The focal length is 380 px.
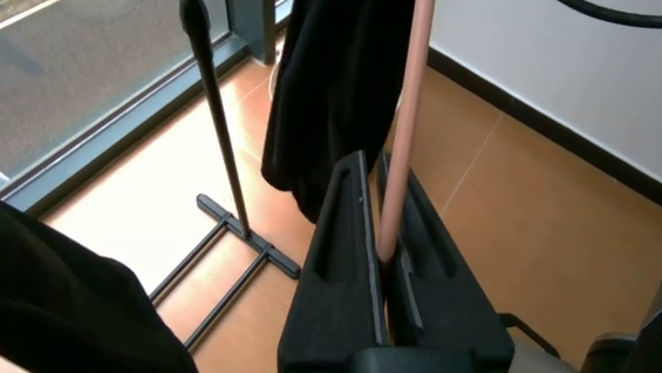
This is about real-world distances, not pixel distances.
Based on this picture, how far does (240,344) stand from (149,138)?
73.8cm

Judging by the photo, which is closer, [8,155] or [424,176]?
[8,155]

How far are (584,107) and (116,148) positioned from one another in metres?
1.608

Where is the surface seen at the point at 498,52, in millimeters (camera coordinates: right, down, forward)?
(628, -502, 1390)

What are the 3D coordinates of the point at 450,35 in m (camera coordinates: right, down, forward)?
(0.472, -0.593, 1.471)

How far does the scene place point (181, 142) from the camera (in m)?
1.307

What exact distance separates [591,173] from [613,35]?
1.768ft

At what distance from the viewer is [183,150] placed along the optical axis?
4.245ft

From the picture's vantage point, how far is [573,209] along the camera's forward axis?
134.9 centimetres

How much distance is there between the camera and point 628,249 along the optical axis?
1.300 meters

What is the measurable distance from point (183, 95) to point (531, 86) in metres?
1.276

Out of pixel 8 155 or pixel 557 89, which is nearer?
pixel 8 155

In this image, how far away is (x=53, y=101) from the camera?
3.496ft

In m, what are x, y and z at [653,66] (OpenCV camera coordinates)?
(0.983, -0.367, 1.111)

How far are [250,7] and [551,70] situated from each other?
1.084 metres

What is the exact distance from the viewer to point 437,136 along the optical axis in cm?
143.8

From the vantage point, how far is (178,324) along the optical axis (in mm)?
1048

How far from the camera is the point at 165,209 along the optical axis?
3.901 ft

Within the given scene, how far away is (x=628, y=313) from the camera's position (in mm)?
1179

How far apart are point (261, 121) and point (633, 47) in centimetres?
121.7
